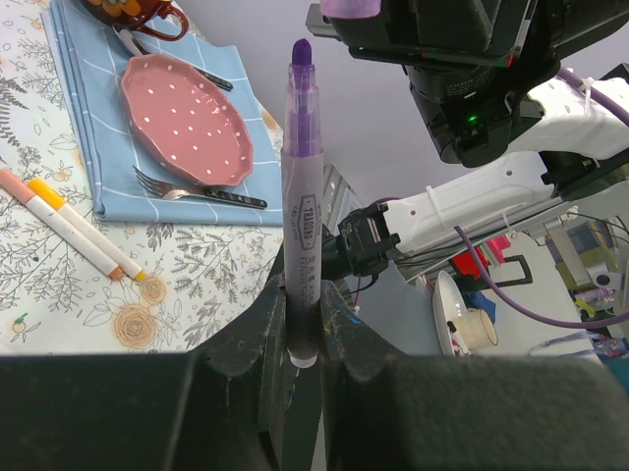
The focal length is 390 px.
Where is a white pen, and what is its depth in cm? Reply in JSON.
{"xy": [37, 185], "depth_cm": 31.9}
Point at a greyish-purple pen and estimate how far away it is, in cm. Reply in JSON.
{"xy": [302, 151], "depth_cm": 9.3}
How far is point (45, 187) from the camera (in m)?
0.323
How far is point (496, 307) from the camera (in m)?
2.643
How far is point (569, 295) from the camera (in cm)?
242.0
